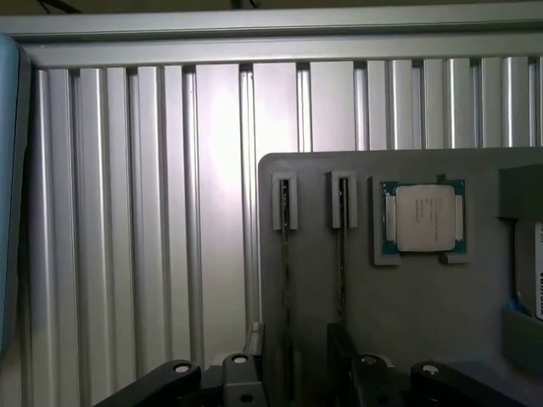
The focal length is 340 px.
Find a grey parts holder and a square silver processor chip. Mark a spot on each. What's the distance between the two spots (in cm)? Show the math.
Grey parts holder: at (417, 309), depth ~ 22.3 cm
Square silver processor chip: at (425, 207), depth ~ 20.9 cm
Difference in the image plane ~ 6.9 cm
Depth difference = 22.3 - 20.9 = 1.4 cm
Total distance = sqrt(difference in the image plane**2 + depth difference**2) = sqrt(6.9**2 + 1.4**2) = 7.0 cm
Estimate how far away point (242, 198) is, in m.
0.233
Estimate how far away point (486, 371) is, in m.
0.215
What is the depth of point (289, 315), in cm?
22.3
